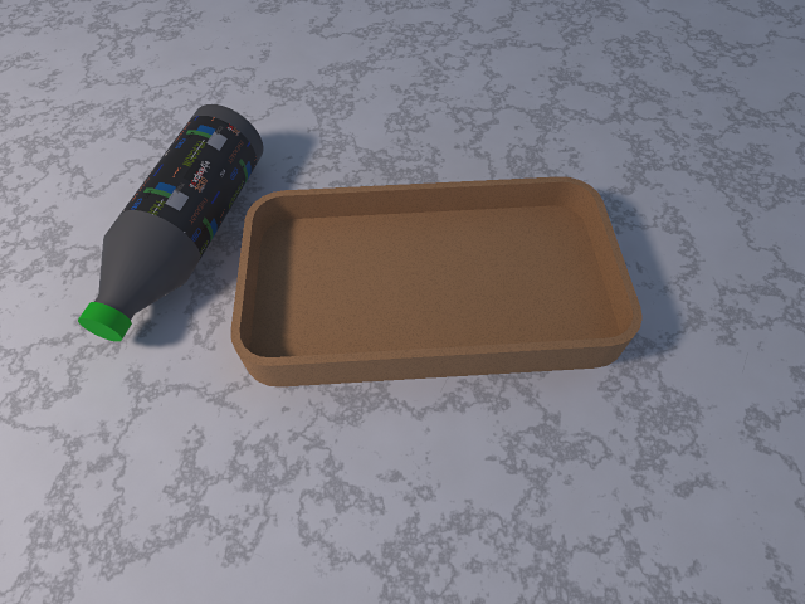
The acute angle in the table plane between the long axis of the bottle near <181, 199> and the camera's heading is 16 degrees.
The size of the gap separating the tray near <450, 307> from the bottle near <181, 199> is 2.2cm.
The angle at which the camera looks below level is 58 degrees.
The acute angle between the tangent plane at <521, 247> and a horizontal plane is 0 degrees.
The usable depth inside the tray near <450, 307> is 2.8cm.
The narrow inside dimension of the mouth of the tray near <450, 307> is 14.4cm.
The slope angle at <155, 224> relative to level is 24 degrees.
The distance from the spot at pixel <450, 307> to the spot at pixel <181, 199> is 21.4cm.
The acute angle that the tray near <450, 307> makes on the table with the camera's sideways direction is 3 degrees.
